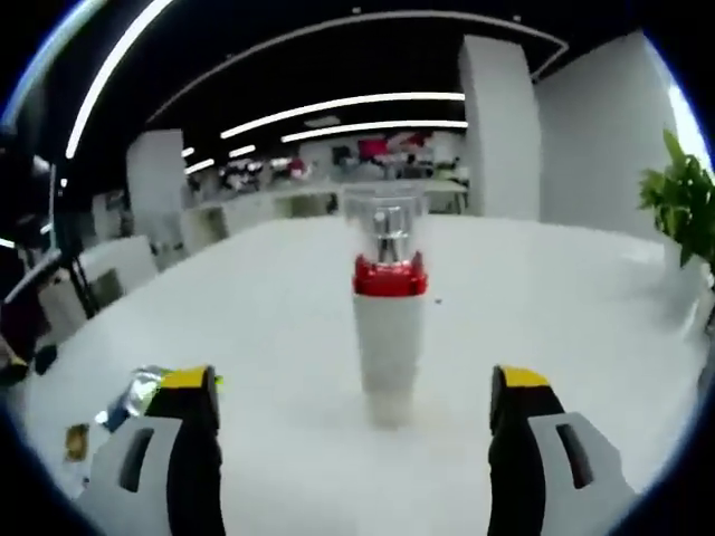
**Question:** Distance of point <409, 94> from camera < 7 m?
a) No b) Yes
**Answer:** b) Yes

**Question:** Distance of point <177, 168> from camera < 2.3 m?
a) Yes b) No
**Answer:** b) No

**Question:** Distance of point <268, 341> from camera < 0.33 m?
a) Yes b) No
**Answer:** a) Yes

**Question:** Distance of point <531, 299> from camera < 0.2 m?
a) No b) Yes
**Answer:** a) No

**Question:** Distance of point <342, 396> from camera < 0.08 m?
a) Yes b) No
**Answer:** b) No

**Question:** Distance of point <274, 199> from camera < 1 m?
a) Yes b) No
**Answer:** b) No

